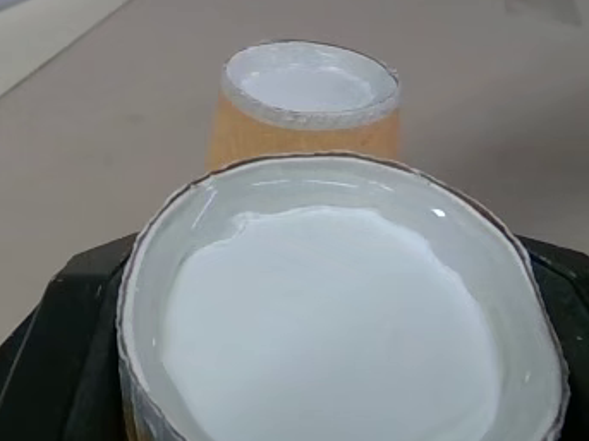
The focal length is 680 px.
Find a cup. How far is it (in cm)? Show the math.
Pixel: (346, 390)
Edges: (122, 386), (565, 386)
Size in the image = 565 - 122 = 443 px
True size ≈ 4.4 cm
Distance = focal length * true size / size in the image = 680 * 4.4 / 443 = 6.8 cm
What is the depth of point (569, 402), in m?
0.070
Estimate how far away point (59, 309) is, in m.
0.071
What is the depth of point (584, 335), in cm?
6.9
